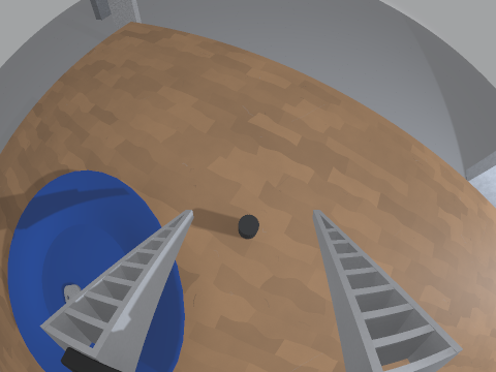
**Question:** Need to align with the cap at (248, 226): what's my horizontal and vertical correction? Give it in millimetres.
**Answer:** 8 millimeters to the left, then 39 millimeters down.

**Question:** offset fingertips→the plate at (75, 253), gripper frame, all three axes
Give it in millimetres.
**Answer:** 179 millimeters to the left, then 62 millimeters down, then 15 millimeters forward.

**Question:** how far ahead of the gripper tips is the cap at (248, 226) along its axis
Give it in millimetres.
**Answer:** 47 millimeters.

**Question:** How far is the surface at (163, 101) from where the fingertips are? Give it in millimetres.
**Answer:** 203 millimeters.

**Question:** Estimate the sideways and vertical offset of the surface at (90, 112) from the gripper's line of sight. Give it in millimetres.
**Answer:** 227 millimeters to the left, then 61 millimeters up.

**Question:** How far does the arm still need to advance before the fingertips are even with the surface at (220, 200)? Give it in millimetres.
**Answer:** 79 millimeters.

